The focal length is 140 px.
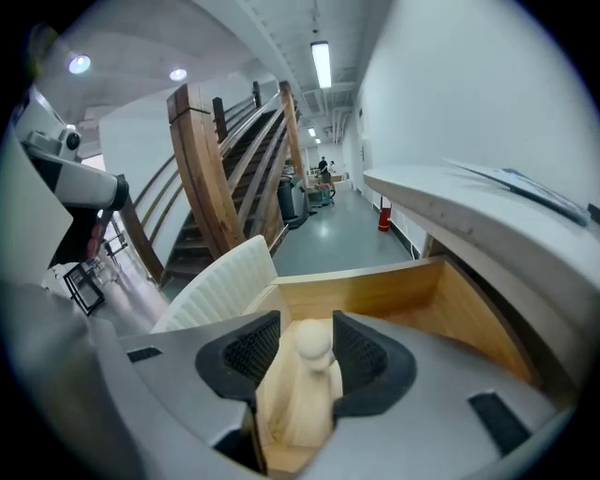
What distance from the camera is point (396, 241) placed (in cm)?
137.5

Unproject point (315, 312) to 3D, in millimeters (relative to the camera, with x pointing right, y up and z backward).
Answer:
(18, -123, -233)

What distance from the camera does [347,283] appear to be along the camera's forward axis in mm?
197

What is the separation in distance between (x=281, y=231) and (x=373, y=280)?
1.666m

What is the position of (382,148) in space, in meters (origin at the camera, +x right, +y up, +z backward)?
(1.016, 1.223, -1.512)

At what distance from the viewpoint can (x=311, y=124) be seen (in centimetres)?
349.1

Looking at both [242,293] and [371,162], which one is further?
[371,162]

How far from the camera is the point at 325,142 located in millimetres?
3773

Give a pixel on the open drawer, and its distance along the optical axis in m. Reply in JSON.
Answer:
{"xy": [375, 292], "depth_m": 0.202}

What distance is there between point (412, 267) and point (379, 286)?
0.058 meters

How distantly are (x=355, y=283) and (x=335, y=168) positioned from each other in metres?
4.760

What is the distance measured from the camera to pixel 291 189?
1.813 meters

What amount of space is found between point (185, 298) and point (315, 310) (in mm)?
193

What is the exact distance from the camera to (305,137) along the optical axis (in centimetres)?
372.5

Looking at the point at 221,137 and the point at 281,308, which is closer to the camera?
the point at 281,308

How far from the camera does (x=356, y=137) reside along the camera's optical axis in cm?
291.7

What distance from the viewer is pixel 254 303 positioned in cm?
17.6

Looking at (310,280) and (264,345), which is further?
(310,280)
